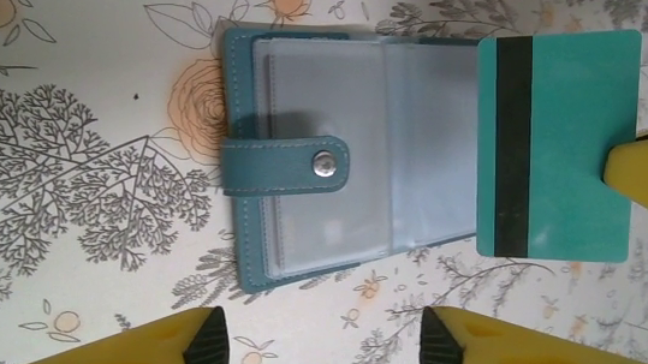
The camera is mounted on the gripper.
Let's figure out how wide the teal credit card is. [cm]
Answer:
About 4.7 centimetres across.
From where this photo was taken, how far away is the teal credit card? [cm]
Answer:
Estimated at 17.2 centimetres.
What is the true length of the teal credit card, not its size in pixels? [cm]
Answer:
Probably 8.3 centimetres.
Along the viewing direction, how far away is the teal-blue card holder? [cm]
Answer:
17.2 centimetres, roughly.
